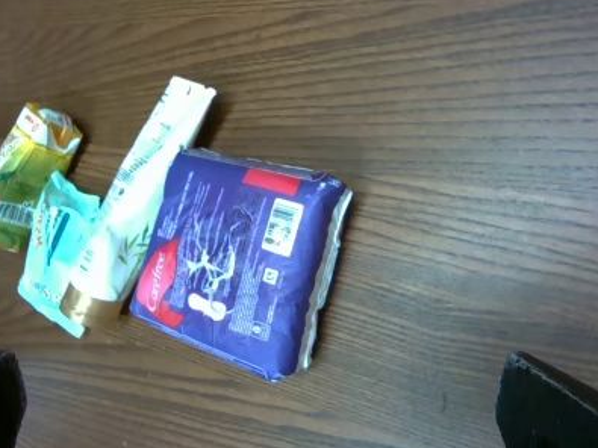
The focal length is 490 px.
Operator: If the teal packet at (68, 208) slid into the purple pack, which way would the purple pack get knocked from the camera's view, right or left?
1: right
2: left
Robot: 1
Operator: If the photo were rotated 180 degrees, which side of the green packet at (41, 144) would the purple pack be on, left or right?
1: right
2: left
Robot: 2
